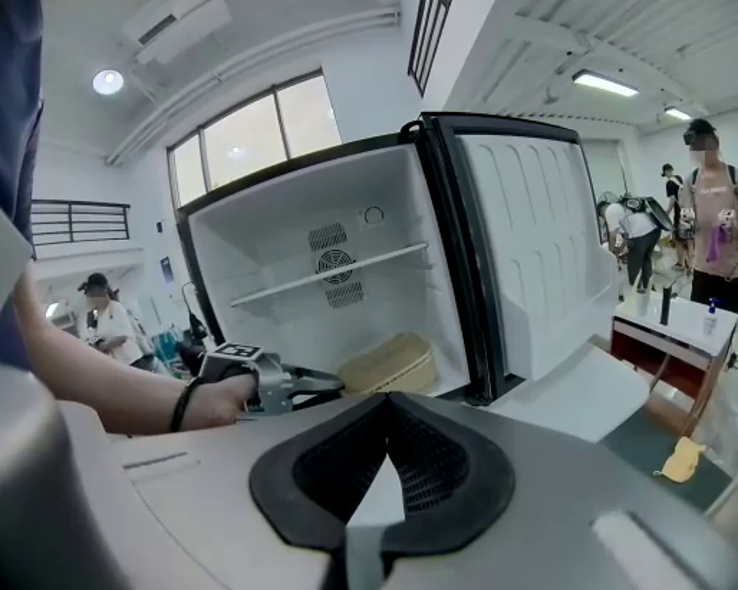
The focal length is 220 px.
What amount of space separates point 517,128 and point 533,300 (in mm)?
292

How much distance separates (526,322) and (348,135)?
349.8 cm

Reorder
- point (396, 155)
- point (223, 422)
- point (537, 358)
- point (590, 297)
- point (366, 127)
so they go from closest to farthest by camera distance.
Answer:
point (223, 422), point (537, 358), point (396, 155), point (590, 297), point (366, 127)

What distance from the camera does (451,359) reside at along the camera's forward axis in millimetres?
395

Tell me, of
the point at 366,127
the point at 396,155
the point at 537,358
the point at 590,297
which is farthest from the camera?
the point at 366,127

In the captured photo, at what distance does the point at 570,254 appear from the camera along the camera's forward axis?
31.4 centimetres

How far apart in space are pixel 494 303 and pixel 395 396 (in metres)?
0.244

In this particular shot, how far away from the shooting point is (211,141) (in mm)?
3105

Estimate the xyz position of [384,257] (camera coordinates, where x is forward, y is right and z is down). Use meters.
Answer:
(0.349, 0.024, -0.061)

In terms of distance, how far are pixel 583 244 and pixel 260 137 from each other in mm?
4400

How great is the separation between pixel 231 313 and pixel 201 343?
12.199 feet

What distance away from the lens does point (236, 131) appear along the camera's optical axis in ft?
9.981

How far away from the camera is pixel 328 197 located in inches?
15.73

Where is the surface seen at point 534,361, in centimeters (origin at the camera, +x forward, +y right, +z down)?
(25.3, 23.4, 9.6)

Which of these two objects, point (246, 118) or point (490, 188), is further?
point (246, 118)

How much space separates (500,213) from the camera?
0.895ft

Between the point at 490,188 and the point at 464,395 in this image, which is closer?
the point at 490,188

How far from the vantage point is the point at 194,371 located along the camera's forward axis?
7.681ft

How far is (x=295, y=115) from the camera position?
292.1cm

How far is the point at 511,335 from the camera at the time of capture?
0.276m

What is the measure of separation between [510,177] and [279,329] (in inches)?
21.97

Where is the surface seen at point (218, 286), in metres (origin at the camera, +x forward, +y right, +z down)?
(0.330, -0.251, -0.013)

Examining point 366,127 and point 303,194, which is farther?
point 366,127
